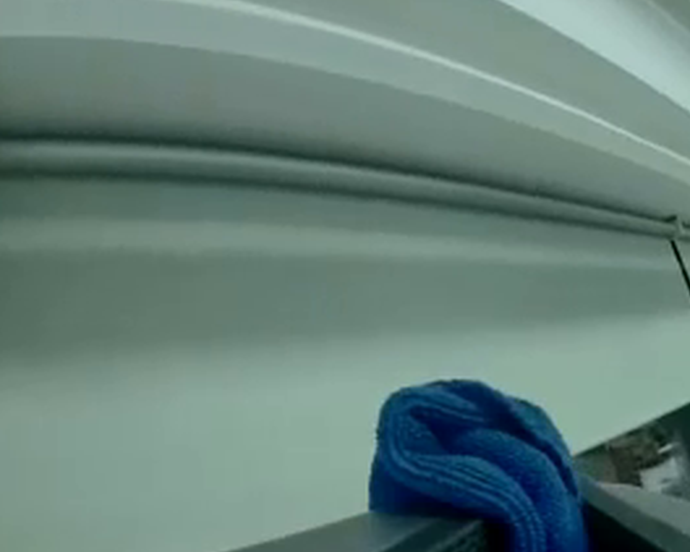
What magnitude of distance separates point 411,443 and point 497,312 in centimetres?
71.0

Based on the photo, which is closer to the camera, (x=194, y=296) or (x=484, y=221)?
(x=194, y=296)

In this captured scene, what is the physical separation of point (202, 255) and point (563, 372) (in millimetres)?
699

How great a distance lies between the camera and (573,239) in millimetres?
890

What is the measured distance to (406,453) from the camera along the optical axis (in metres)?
0.090

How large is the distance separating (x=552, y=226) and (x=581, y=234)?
105mm

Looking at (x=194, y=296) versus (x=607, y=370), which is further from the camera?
(x=607, y=370)

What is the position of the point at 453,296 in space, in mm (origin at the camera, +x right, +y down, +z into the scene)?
(199, 40, 739)

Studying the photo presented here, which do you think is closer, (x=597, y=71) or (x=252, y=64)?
(x=252, y=64)

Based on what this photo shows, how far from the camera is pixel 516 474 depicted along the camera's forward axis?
81mm

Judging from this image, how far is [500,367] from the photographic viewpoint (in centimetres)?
69.2

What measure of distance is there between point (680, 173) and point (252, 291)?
1139mm

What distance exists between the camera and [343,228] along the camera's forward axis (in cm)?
74.8

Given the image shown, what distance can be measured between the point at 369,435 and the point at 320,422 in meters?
0.077

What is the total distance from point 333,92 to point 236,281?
325 millimetres

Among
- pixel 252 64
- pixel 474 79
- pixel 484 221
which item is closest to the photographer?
pixel 252 64

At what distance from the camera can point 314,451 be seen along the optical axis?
578 mm

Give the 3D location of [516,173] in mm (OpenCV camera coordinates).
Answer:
(368, -238, 824)

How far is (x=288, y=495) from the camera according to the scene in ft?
1.792

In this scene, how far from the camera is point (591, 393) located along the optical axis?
704 millimetres

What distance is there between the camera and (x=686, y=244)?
1048mm

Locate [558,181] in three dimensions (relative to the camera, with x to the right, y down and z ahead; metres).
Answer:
(0.495, -0.240, 0.850)

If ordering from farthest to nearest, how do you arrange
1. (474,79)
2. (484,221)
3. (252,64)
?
(484,221)
(474,79)
(252,64)
